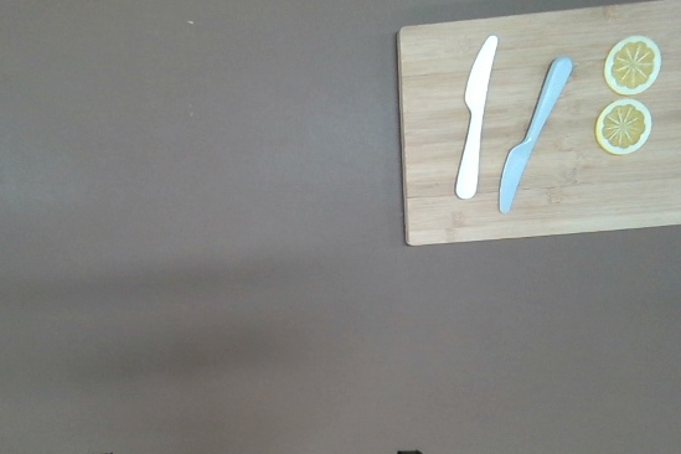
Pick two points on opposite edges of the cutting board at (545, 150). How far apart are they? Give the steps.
Real size ≈ 24.1 cm
Endpoints: (535, 13), (552, 233)
Size in the image = √((552 − 535)² + (233 − 13)²) = 221 px
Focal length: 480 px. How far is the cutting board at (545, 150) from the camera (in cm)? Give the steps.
Distance = focal length × real size / size in the image = 480 × 24.1 / 221 = 52.3 cm
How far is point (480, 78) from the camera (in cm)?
52.4
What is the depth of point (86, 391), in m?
0.62
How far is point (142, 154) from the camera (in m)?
0.56
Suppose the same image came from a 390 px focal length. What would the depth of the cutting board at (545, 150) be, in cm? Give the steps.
Distance = focal length × real size / size in the image = 390 × 24.1 / 221 = 42.5 cm
